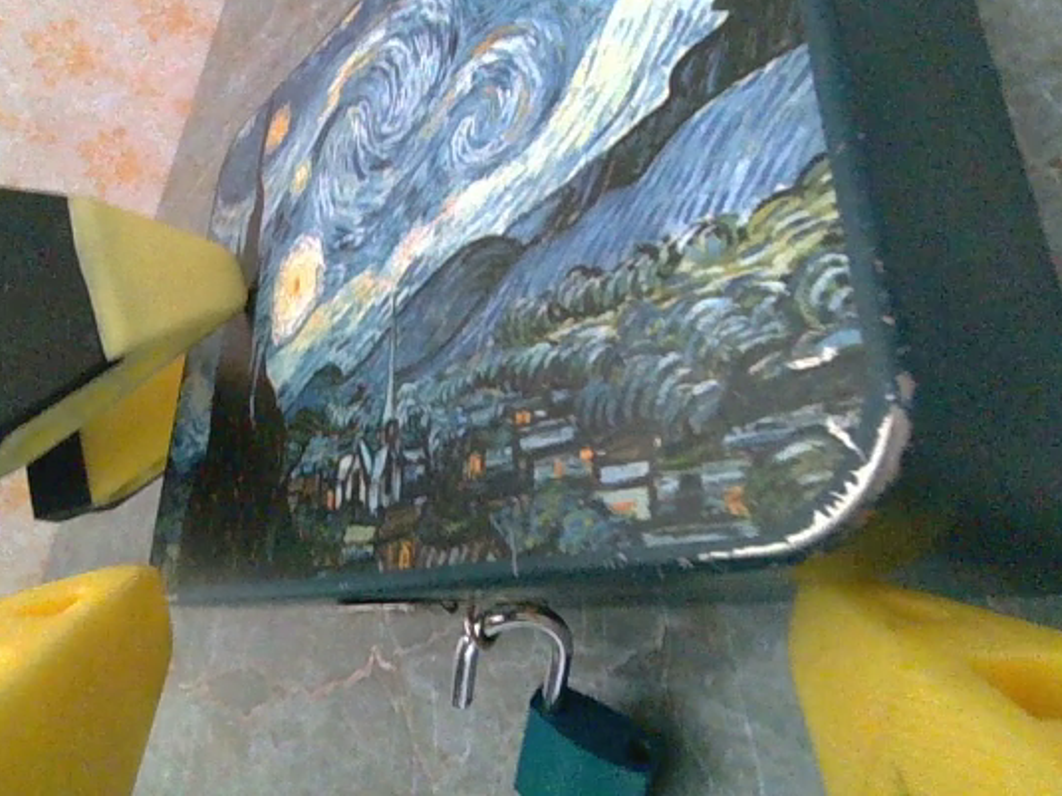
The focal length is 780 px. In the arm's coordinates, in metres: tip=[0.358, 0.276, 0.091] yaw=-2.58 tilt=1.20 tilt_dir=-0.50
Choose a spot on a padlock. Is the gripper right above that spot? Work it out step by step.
Padlock: at (582, 747)
Where the gripper would land: (481, 605)
Gap right in the image ~ -0.036 m, after correcting for the viewing angle (in raw pixels, the point is right of the landing spot)
Gap up in the image ~ -0.016 m
Image right, in the arm's axes = (cos(yaw), sin(yaw)) = (cos(-2.58), sin(-2.58)) = (-0.846, -0.533)
Image up, in the arm's axes = (-sin(yaw), cos(yaw)) = (0.533, -0.846)
Move = gap right * image right + gap up * image up = -0.036 * (-0.846, -0.533) + (-0.016) * (0.533, -0.846) = (0.022, 0.033) m
New position = tip + move = (0.358, 0.276) + (0.022, 0.033) = (0.380, 0.309) m
Length of the move = sqrt(0.022**2 + 0.033**2) = 0.040 m
Lined up (within 0.02 m)? 0.040 >= 0.02, so no
